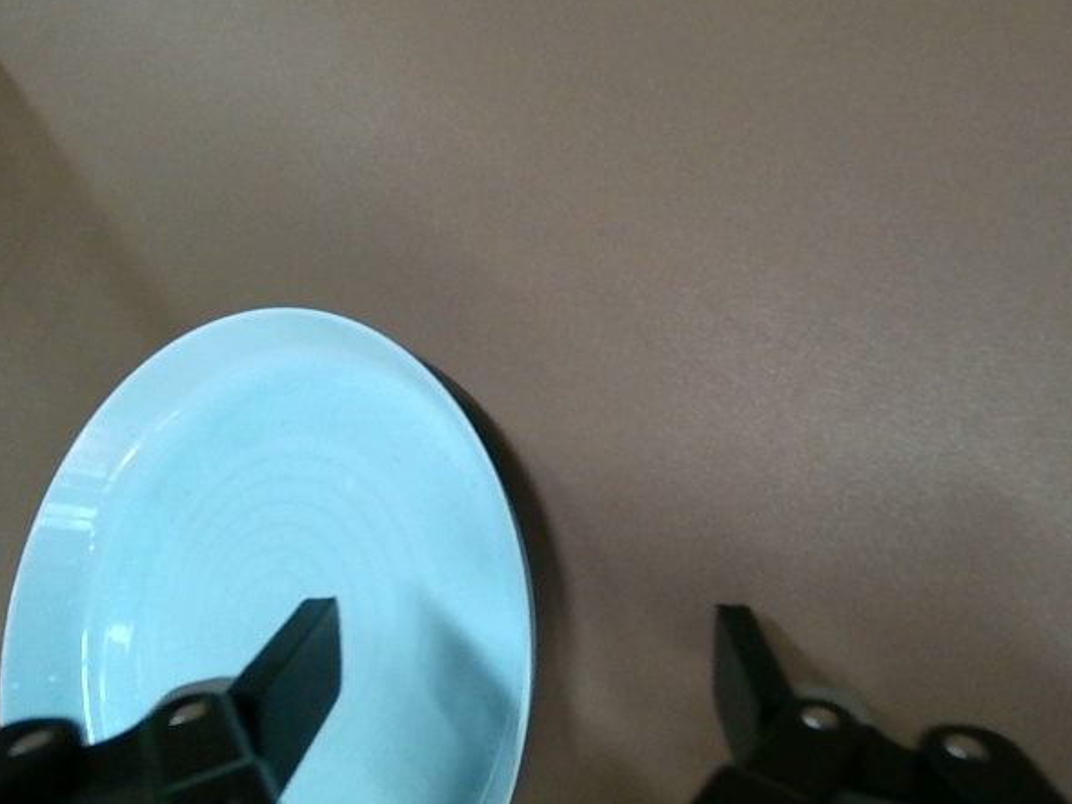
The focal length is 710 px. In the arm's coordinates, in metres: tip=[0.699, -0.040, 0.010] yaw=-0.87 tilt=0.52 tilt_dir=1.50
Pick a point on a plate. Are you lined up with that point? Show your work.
Plate: at (266, 550)
Where the gripper would land: (533, 626)
Gap right in the picture: about -0.090 m
Gap up in the picture: about 0.018 m
Picture right, in the arm's axes = (cos(yaw), sin(yaw)) = (cos(-0.87), sin(-0.87)) = (0.645, -0.764)
Picture up, in the arm's axes = (-sin(yaw), cos(yaw)) = (0.764, 0.645)
Move = gap right * picture right + gap up * picture up = -0.090 * (0.645, -0.764) + 0.018 * (0.764, 0.645) = (-0.044, 0.080) m
Target = tip + move = (0.699, -0.040) + (-0.044, 0.080) = (0.655, 0.040) m
Length of the move = sqrt((-0.044)^2 + 0.080^2) = 0.091 m
Lined up (within 0.02 m)? 0.091 >= 0.02, so no
